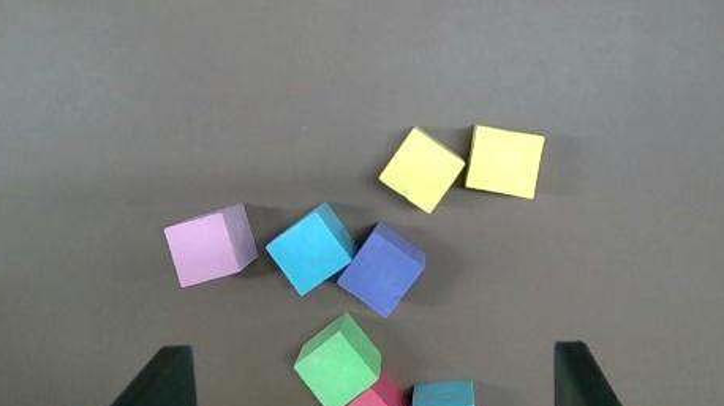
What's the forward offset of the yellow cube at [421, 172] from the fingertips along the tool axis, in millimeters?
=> 406 millimeters
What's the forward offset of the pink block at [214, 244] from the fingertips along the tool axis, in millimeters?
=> 403 millimeters
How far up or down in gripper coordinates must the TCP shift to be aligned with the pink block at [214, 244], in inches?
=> 3.8 inches down
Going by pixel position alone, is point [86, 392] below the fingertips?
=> Yes
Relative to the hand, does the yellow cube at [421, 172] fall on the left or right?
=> Right
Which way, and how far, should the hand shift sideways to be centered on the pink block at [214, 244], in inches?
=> 6.9 inches to the left
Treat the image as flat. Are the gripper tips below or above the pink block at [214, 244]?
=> Below
